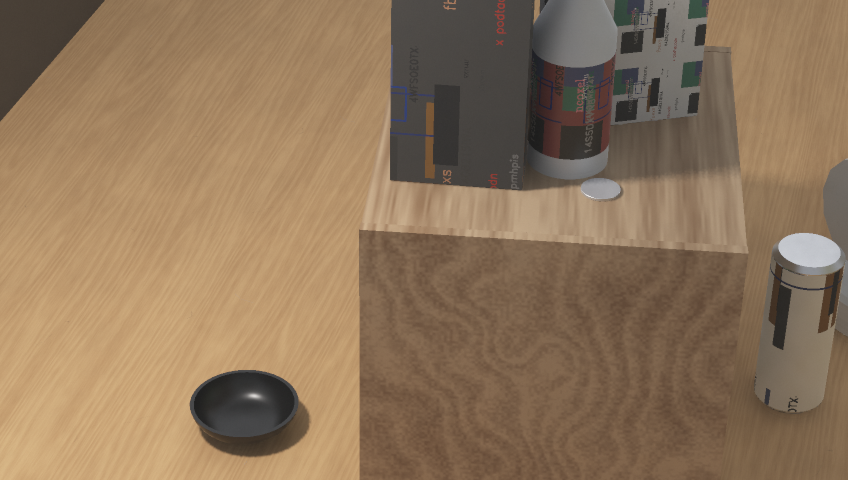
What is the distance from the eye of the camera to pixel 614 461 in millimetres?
1341

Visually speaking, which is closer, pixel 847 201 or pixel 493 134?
pixel 493 134

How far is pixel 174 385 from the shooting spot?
5.051 ft

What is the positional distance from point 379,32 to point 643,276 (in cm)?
82.3

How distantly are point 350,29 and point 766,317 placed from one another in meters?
0.685

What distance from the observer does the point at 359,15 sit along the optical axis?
205.7cm

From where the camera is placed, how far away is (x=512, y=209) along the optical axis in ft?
4.202

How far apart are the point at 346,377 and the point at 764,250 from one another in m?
0.394

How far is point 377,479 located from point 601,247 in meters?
0.243

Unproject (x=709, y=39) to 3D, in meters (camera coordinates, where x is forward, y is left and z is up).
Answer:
(2.026, -0.287, 0.202)

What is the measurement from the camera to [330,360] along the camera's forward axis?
1569 millimetres

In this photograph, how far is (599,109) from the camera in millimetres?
1290

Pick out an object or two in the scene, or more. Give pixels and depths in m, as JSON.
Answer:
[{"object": "coin", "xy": [600, 189], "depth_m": 1.298}]

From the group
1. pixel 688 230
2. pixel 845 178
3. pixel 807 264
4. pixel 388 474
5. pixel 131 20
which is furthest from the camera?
pixel 131 20

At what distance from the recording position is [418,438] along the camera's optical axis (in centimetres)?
134.5

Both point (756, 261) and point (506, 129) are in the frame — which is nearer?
point (506, 129)

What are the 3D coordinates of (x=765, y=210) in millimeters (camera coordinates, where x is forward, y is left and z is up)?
(1761, -298, 26)

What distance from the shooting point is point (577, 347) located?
1293mm
